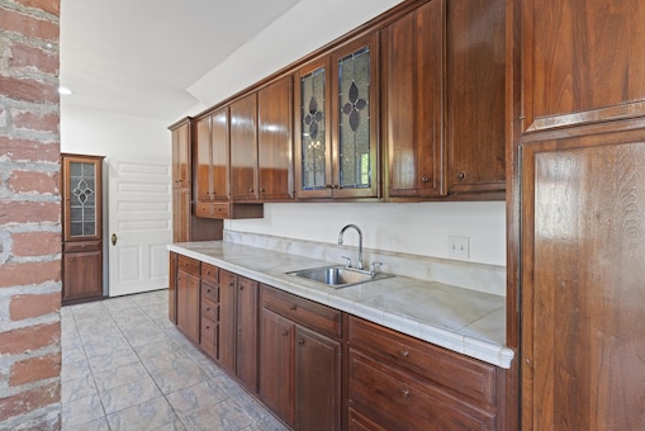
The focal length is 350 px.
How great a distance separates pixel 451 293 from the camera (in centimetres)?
181

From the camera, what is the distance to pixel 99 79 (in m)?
3.88

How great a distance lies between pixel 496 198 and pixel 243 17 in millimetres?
2242

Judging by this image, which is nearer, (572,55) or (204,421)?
(572,55)

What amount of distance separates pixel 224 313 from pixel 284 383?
870 millimetres

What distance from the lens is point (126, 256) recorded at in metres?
5.08

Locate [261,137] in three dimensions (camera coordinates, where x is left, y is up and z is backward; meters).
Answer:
(0.51, 0.66, -2.93)

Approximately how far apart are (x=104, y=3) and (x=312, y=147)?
1.78 m

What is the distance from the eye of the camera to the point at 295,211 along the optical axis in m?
3.18

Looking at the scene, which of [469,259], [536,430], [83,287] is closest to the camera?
[536,430]

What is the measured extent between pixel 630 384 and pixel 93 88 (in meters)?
5.19

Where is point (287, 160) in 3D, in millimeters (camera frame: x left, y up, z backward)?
(265, 423, -2640)

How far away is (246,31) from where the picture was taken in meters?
2.80

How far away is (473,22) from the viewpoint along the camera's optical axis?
150cm

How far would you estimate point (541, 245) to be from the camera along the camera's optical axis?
1.04 m

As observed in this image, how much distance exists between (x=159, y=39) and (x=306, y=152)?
1.73 meters

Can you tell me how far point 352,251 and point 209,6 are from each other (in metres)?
2.04

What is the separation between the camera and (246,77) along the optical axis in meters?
3.39

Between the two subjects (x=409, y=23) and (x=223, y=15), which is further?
(x=223, y=15)

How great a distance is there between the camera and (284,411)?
2160 millimetres

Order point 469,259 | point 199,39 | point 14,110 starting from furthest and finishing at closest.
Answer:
point 199,39 → point 469,259 → point 14,110

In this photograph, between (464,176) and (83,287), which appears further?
(83,287)

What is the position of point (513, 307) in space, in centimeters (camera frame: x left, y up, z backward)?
(-62, -29, -113)
